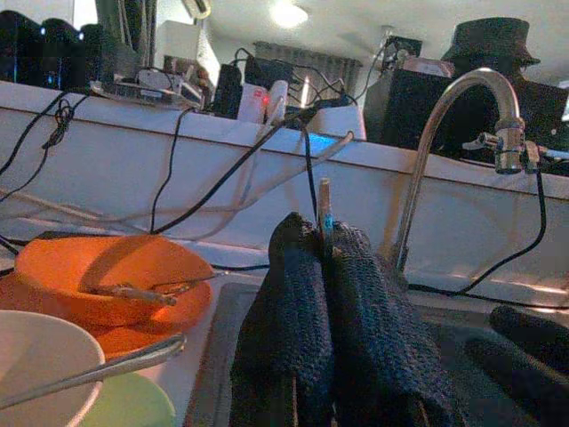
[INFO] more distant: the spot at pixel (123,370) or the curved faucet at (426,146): the curved faucet at (426,146)
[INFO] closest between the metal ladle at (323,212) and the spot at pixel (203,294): the metal ladle at (323,212)
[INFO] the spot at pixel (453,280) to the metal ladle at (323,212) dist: 24.2 inches
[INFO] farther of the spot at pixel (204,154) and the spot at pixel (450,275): the spot at pixel (450,275)
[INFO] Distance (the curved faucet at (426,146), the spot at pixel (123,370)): 18.6 inches
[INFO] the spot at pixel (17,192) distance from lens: 20.6 inches
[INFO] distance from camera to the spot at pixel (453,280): 24.3 inches
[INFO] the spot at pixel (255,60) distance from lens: 22.6 inches
